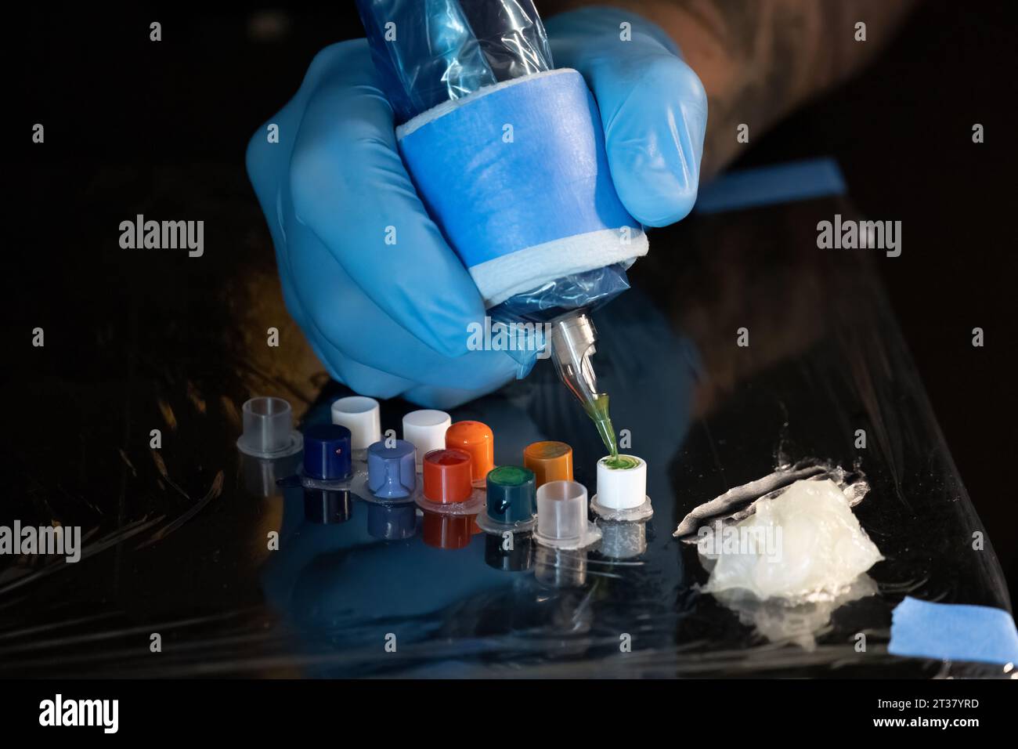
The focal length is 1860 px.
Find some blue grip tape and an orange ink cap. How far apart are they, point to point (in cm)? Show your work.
Blue grip tape: pixel (515, 169), depth ≈ 36.5 cm
Orange ink cap: pixel (474, 446), depth ≈ 41.1 cm
Gap across the image ≈ 5.7 cm
Depth gap = 41.1 − 36.5 = 4.6 cm
Distance = √(gap across the image² + depth gap²) = √(5.7² + 4.6²) = 7.3 cm
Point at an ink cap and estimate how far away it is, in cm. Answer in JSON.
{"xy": [426, 431], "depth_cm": 42.0}
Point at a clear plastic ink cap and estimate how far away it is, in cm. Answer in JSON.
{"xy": [564, 515], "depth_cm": 38.4}
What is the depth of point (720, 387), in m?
0.449
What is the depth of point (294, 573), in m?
0.375
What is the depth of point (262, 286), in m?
0.491
